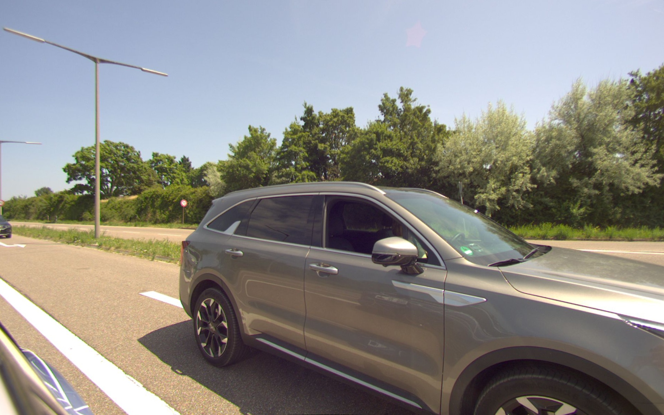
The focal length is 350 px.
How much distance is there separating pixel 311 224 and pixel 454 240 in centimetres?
162

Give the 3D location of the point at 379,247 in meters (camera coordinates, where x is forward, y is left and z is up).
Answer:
(4.00, -0.61, -0.47)

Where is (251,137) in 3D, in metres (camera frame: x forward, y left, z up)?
(29.50, 6.45, 5.73)

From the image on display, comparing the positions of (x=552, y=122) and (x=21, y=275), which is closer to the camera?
(x=21, y=275)

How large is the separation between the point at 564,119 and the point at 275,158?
21559 mm

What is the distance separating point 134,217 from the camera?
4506cm

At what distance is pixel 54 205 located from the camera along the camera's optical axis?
225ft

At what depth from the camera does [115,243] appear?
14782mm

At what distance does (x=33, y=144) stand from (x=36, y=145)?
31cm

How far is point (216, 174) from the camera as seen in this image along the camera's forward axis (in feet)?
104

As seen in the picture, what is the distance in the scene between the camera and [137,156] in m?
59.5

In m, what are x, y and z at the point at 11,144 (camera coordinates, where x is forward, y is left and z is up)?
(35.98, 32.91, 6.29)

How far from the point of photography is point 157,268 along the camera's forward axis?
912 cm

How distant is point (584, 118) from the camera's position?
20.8 m

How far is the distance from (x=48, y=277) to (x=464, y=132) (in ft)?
71.2

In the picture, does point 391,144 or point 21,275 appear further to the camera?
point 391,144

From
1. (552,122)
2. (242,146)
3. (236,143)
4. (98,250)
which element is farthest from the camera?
(236,143)

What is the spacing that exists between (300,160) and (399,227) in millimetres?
26325

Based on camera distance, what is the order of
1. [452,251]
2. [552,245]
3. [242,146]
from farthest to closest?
[242,146] → [452,251] → [552,245]

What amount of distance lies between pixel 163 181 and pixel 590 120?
78.3m

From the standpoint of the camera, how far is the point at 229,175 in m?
29.5

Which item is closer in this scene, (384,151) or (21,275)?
(21,275)

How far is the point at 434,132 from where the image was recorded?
23.4 meters
